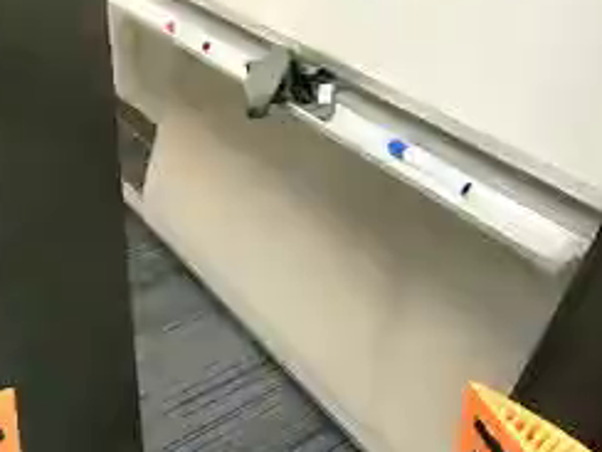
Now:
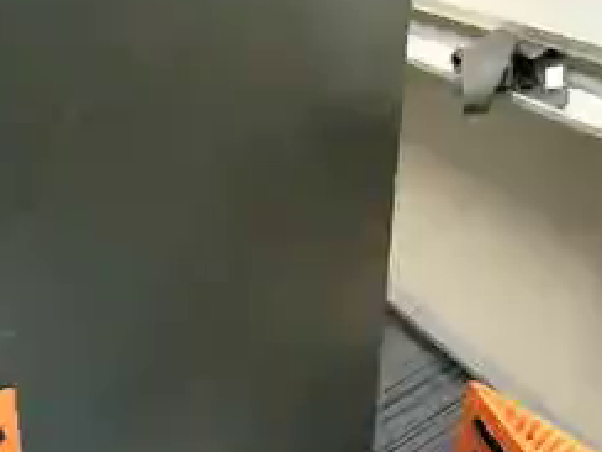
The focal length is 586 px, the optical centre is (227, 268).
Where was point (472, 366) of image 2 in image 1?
[287, 362]
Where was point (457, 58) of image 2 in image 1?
[248, 67]
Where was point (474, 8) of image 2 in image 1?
[271, 26]
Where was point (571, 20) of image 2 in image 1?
[336, 45]
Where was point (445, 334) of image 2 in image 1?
[266, 328]
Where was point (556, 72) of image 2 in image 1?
[326, 90]
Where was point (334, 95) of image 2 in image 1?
out of view
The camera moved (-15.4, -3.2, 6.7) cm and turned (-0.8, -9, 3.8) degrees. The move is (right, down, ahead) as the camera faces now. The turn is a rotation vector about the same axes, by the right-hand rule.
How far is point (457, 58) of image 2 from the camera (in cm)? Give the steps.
Match in image 1: (248, 67)
Lens distortion: small
Without the rotation = (248, 67) rotated by (0.8, 9, -3.8) degrees = (328, 50)
Parallax in x = 328 − 457 = -129 px
Pixels from centre = 328 − 227 = 101 px
Depth = (focal length × move right − pixels from centre × move ahead) ÷ parallax = (586 × (-15.4) − 101 × 6.7) ÷ (-129) = (-9024.4 − 676.7) ÷ (-129) = -9701.1 ÷ (-129) = 75.2 cm
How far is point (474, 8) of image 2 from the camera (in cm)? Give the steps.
Match in image 1: (271, 26)
Lens distortion: small
Without the rotation = (271, 26) rotated by (0.8, 9, -3.8) degrees = (349, 5)
Parallax in x = 349 − 474 = -125 px
Pixels from centre = 349 − 227 = 122 px
Depth = (focal length × move right − pixels from centre × move ahead) ÷ parallax = (586 × (-15.4) − 122 × 6.7) ÷ (-125) = (-9024.4 − 817.4) ÷ (-125) = -9841.8 ÷ (-125) = 78.7 cm
